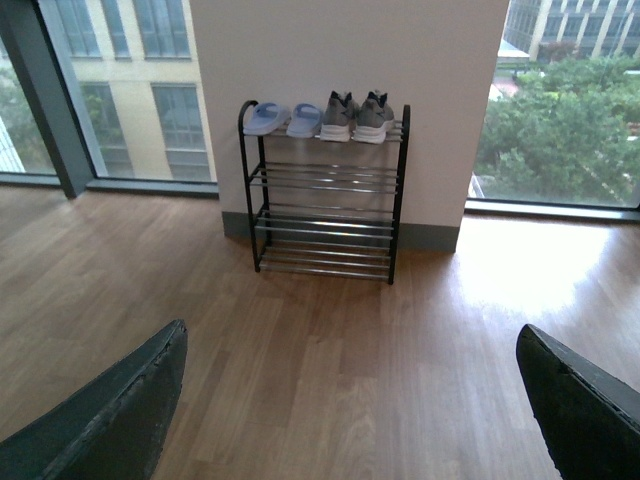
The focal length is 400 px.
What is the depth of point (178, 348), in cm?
9.3
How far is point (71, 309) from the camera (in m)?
1.38
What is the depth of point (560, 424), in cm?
8.4
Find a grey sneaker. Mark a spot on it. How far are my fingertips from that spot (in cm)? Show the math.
Where the fingertips would meet: pixel (351, 334), depth ≈ 10.0 cm
Grey sneaker: pixel (374, 120), depth ≈ 116.6 cm
Ahead = object depth - fingertip depth = 116.6 - 10.0 = 106.6 cm
Right of the fingertips ≈ 15.1 cm
Down from the fingertips ≈ -38.7 cm
Straight-line distance = sqrt(ahead^2 + right^2 + down^2) = sqrt(106.6^2 + 15.1^2 + (-38.7)^2) = 114.4 cm
